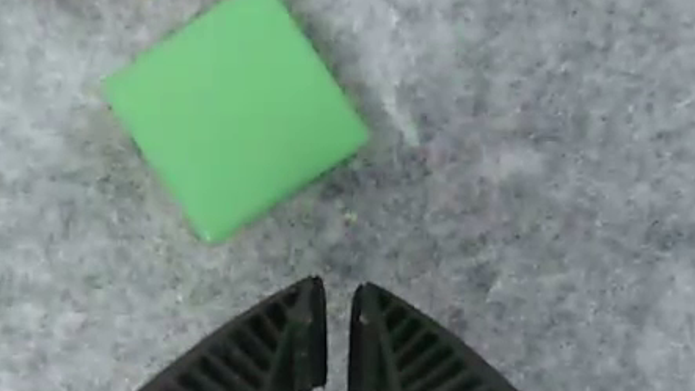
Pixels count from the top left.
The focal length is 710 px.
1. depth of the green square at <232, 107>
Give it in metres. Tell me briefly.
Along the camera's viewing axis, the green square at <232, 107> is 0.127 metres out.
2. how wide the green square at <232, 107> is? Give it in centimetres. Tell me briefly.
Width-wise, the green square at <232, 107> comes in at 3.6 centimetres.
